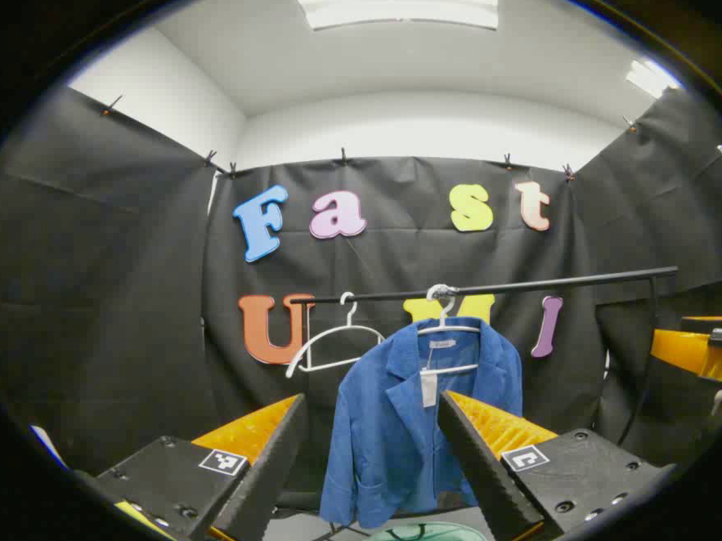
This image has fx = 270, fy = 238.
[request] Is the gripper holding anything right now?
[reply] No, the jaws are open with nothing gripped between them.
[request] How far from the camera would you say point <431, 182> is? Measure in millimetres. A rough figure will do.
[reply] approx. 964 mm
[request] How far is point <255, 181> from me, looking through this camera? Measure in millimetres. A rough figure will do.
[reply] approx. 1003 mm
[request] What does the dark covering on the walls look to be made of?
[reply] Black fabric sheeting
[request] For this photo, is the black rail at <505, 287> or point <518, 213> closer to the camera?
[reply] the black rail at <505, 287>
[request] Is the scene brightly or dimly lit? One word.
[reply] Brightly
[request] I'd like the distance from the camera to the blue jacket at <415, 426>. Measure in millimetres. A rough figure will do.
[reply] approx. 361 mm
